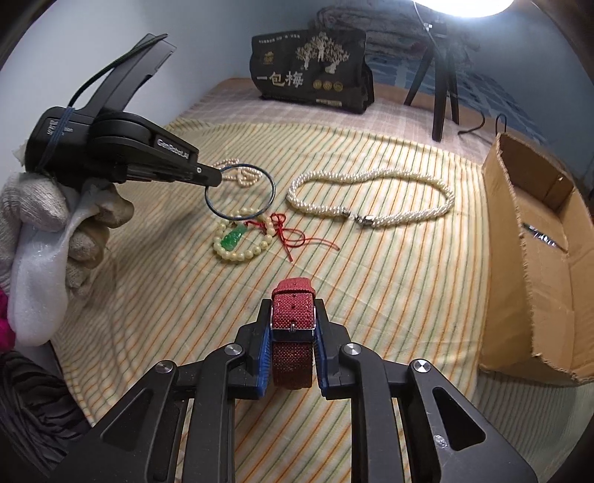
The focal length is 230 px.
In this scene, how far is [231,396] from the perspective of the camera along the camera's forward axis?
0.06m

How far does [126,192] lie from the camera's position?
289mm

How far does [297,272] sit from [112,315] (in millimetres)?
201

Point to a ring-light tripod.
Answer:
[441, 86]

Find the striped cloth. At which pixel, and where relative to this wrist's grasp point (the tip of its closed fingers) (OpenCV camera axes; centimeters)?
(408, 297), offset (8.5, 0.1, 2.2)

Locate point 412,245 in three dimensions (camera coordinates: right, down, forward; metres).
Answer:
(0.101, -0.001, 0.173)

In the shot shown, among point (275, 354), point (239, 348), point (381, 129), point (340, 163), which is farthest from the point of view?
point (381, 129)

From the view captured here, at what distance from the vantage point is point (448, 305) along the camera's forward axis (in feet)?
0.46

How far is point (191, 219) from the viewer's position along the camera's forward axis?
0.749 feet

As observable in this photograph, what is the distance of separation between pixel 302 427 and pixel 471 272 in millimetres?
177

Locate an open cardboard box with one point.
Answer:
(534, 253)

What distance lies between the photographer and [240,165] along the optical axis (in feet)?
0.87

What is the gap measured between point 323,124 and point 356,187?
0.14 m

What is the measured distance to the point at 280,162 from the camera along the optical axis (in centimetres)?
25.7

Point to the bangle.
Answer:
(273, 186)

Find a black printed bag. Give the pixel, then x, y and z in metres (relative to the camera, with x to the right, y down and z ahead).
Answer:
(312, 74), at (0.033, -0.285, 0.300)

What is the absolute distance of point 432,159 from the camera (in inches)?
8.94

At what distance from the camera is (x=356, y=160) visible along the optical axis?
0.788 ft

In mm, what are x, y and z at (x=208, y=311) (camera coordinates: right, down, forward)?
(-68, 52, 172)

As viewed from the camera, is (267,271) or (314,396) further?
(267,271)

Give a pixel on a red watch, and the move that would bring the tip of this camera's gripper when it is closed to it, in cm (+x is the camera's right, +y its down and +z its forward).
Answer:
(293, 308), offset (0.0, -0.9, -2.9)

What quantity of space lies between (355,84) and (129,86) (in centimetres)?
31.0
